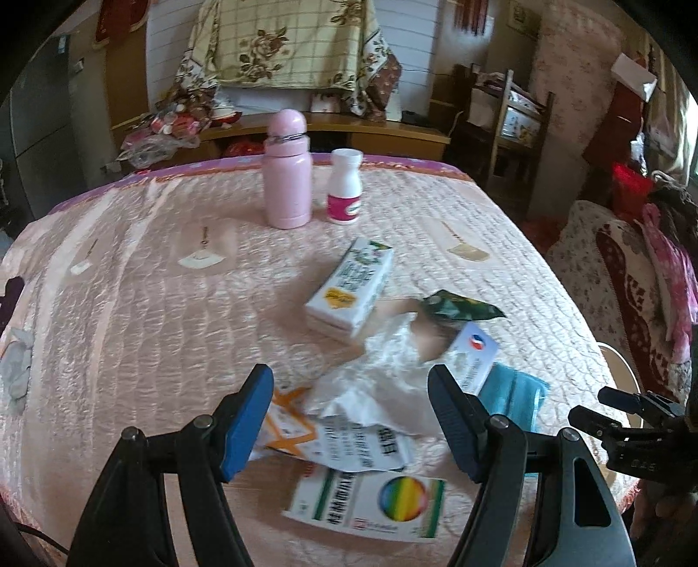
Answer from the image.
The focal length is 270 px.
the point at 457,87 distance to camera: 118.0cm
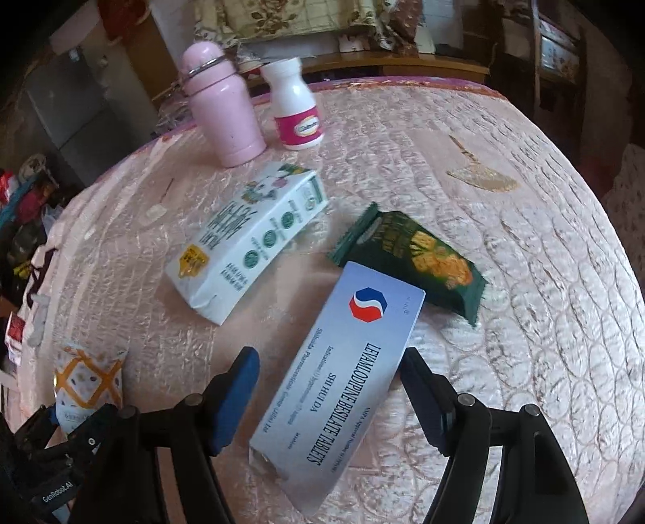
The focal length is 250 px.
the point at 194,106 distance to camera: 18.7cm
